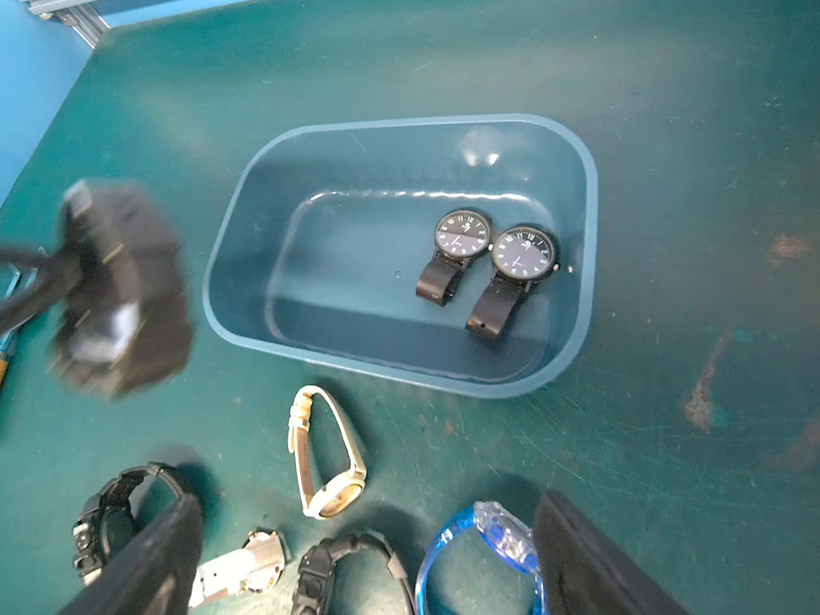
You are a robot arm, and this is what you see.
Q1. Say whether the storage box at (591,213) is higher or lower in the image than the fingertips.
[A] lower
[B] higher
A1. [B] higher

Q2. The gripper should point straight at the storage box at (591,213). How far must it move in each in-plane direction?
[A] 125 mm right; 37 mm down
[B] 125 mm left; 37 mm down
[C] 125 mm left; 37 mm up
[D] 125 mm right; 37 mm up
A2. [D] 125 mm right; 37 mm up

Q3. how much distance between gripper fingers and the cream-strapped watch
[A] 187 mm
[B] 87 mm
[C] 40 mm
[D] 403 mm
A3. [A] 187 mm

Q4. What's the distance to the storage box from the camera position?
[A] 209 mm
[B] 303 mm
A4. [A] 209 mm

